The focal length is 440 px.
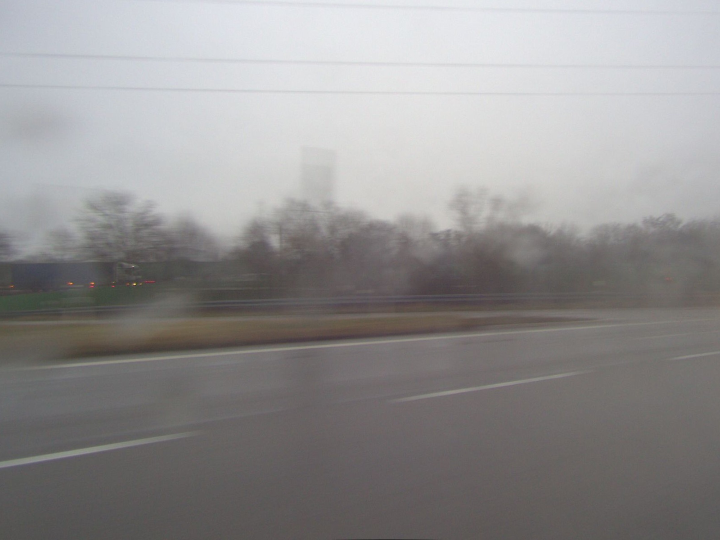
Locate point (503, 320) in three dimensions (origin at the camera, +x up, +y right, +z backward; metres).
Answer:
(-1.39, 4.14, -12.53)

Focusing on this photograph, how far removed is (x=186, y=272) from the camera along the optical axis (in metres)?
31.5

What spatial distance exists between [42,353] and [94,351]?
73cm

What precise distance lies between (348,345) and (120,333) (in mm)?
4965

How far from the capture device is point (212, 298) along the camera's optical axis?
26995 millimetres

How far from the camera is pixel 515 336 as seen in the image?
9.92 meters

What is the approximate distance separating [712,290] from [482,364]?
24105 mm

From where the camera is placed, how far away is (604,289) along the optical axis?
73.2 feet

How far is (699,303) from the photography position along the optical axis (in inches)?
897

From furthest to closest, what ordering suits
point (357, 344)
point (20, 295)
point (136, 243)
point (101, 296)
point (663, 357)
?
point (20, 295) → point (136, 243) → point (101, 296) → point (357, 344) → point (663, 357)

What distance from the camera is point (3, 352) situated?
306 inches

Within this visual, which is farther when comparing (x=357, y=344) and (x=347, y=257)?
(x=347, y=257)

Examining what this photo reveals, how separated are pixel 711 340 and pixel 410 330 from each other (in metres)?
6.95

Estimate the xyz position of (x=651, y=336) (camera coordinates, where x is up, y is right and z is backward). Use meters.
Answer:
(-1.51, 6.86, -9.98)

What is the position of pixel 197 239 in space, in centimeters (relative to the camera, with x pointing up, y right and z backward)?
(198, -1102, -3104)

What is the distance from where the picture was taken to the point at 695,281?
23.7m

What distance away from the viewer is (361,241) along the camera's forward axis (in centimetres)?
2691

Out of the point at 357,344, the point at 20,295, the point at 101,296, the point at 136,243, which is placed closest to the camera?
the point at 357,344

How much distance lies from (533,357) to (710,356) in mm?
3477

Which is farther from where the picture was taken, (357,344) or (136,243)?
(136,243)

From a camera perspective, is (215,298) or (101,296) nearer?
(215,298)

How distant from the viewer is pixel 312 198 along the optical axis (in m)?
13.8

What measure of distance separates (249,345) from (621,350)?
7.32m
